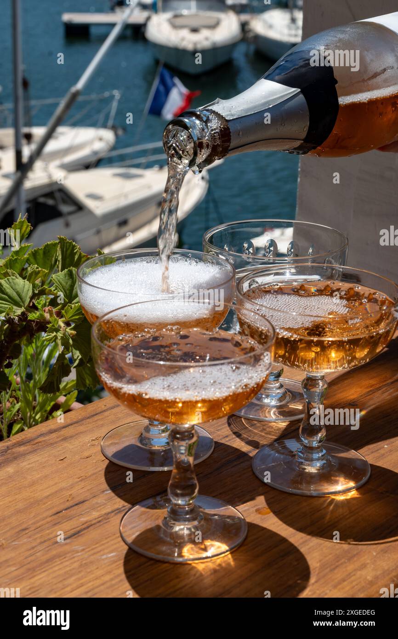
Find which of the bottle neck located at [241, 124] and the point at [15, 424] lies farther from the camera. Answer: The point at [15, 424]
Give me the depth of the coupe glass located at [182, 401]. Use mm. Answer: 582 millimetres
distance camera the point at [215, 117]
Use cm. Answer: 65.0 centimetres
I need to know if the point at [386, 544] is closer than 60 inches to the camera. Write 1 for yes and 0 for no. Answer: 1
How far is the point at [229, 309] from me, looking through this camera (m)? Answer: 0.664 metres
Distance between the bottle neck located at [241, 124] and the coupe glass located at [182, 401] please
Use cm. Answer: 17.1 centimetres
